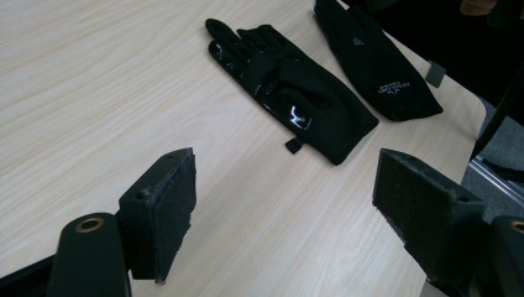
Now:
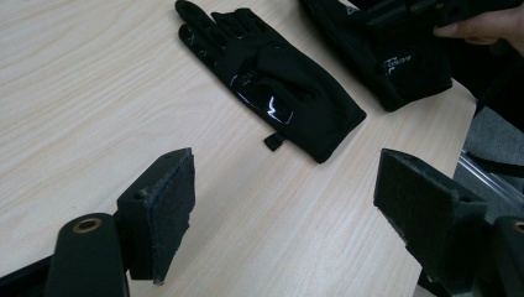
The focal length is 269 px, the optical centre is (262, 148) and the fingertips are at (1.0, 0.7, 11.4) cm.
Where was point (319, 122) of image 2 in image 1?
[335, 128]
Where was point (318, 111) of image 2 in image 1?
[334, 118]
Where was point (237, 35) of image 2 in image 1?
[260, 49]
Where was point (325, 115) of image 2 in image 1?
[341, 122]
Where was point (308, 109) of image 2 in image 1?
[325, 116]
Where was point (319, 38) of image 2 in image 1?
[332, 53]
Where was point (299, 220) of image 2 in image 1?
[318, 216]
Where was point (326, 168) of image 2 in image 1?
[342, 170]
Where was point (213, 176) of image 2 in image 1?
[240, 175]
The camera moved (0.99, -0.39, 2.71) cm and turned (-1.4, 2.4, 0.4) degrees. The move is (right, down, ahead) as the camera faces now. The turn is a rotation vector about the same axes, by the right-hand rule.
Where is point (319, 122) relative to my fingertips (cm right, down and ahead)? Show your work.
In image 1: (335, 128)
Lens distortion: small
Corrected for the turn = (335, 128) rotated by (1.4, -2.4, -0.4) degrees = (323, 121)
Parallax in x = 323 − 319 = 4 px, too small to triangulate
Depth ≈ 24.9 cm
Right of the camera = (x − centre x) × depth ÷ focal length = (319 − 262) × 24.9 ÷ 269 = 5.3 cm
Down from the camera = (y − centre y) × depth ÷ focal length = (122 − 148) × 24.9 ÷ 269 = -2.4 cm
From the fingertips = (right, down, depth) − fingertips = (5.3, -2.4, 24.9) − (1.0, 0.7, 11.4) = (4.3, -3.1, 13.5) cm
If I closed now, would that point be between the fingertips? no
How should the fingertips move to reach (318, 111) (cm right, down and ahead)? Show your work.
In image 1: (334, 118)
Lens distortion: small
Corrected for the turn = (334, 118) rotated by (1.4, -2.4, -0.4) degrees = (322, 111)
Parallax in x = 322 − 318 = 4 px, too small to triangulate
Depth ≈ 25.4 cm
Right of the camera = (x − centre x) × depth ÷ focal length = (318 − 262) × 25.4 ÷ 269 = 5.3 cm
Down from the camera = (y − centre y) × depth ÷ focal length = (111 − 148) × 25.4 ÷ 269 = -3.5 cm
From the fingertips = (right, down, depth) − fingertips = (5.3, -3.5, 25.4) − (1.0, 0.7, 11.4) = (4.3, -4.2, 14.0) cm
If I closed now, would that point be between the fingertips? no
